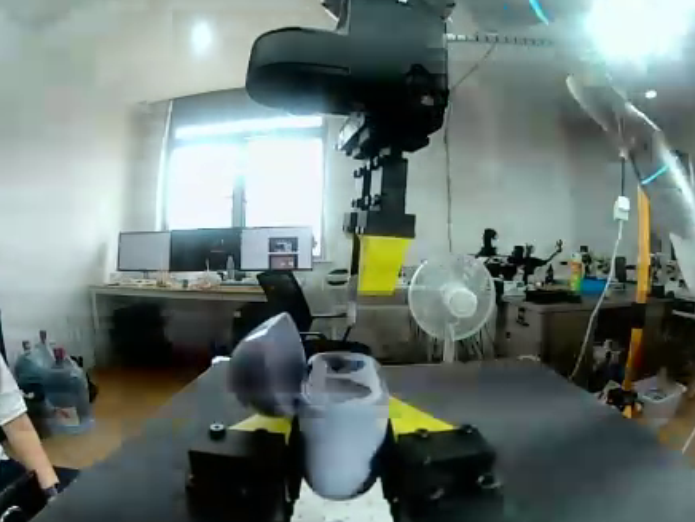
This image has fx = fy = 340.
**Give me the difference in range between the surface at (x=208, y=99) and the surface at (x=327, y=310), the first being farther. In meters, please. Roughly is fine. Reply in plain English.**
Behind the surface at (x=327, y=310), at a greater camera distance, sits the surface at (x=208, y=99), by 0.5 m.

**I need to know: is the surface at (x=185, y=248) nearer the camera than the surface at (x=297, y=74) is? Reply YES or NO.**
NO.

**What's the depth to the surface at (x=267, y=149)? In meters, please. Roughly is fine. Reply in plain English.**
The surface at (x=267, y=149) has a depth from the camera of 3.0 m.

